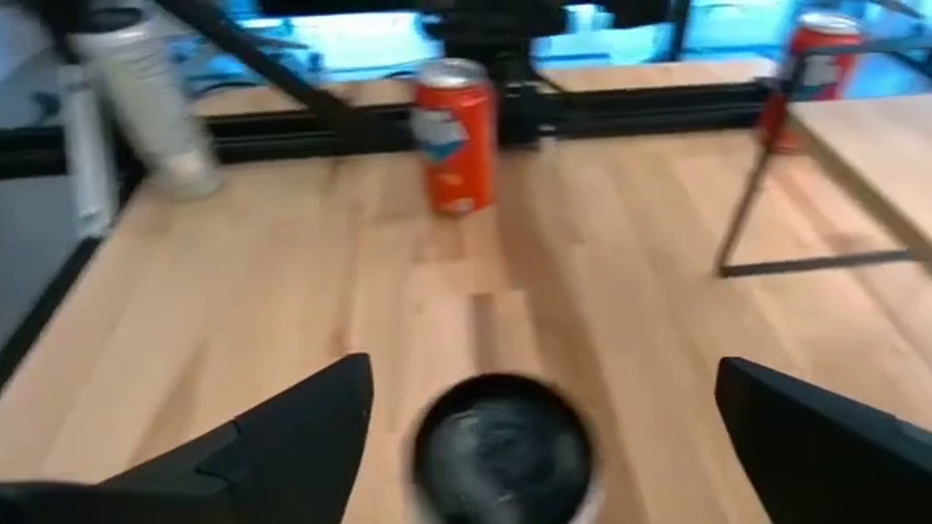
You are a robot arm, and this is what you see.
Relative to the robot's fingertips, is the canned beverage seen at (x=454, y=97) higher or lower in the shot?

Higher

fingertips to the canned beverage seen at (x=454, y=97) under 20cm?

No

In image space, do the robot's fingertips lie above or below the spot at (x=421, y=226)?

Below

